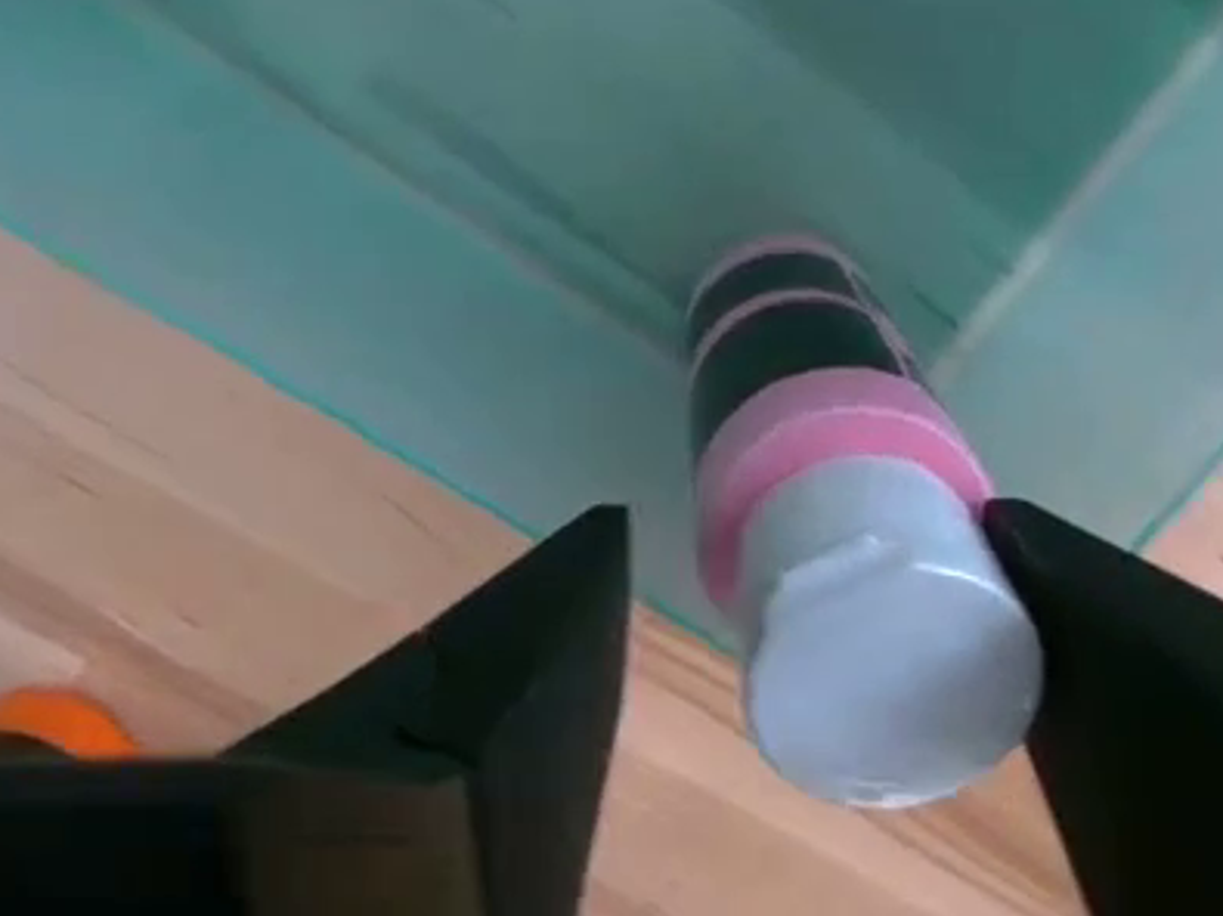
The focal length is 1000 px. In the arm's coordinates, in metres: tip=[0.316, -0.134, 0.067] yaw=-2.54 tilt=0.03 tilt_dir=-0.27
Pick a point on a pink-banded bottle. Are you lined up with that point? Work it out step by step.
Pink-banded bottle: at (837, 552)
Spot straight below the gripper: (824, 533)
Error right in the image ~ -0.002 m
Error up in the image ~ 0.012 m
Image right, in the arm's axes = (cos(yaw), sin(yaw)) = (cos(-2.54), sin(-2.54)) = (-0.824, -0.566)
Image up, in the arm's axes = (-sin(yaw), cos(yaw)) = (0.566, -0.824)
Move = error right * image right + error up * image up = -0.002 * (-0.824, -0.566) + 0.012 * (0.566, -0.824) = (0.008, -0.009) m
Goal = tip + move = (0.316, -0.134) + (0.008, -0.009) = (0.324, -0.143) m
Distance to move = sqrt(0.008**2 + (-0.009)**2) = 0.012 m
Lined up (within 0.02 m)? 0.012 < 0.02, so yes
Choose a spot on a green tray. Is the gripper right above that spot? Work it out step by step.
Green tray: at (339, 88)
Spot straight below the gripper: (824, 533)
Error right in the image ~ -0.076 m
Error up in the image ~ 0.041 m
Image right, in the arm's axes = (cos(yaw), sin(yaw)) = (cos(-2.54), sin(-2.54)) = (-0.824, -0.566)
Image up, in the arm's axes = (-sin(yaw), cos(yaw)) = (0.566, -0.824)
Move = error right * image right + error up * image up = -0.076 * (-0.824, -0.566) + 0.041 * (0.566, -0.824) = (0.086, 0.009) m
Goal = tip + move = (0.316, -0.134) + (0.086, 0.009) = (0.402, -0.125) m
Distance to move = sqrt(0.086**2 + 0.009**2) = 0.086 m
Lined up (within 0.02 m)? 0.086 >= 0.02, so no
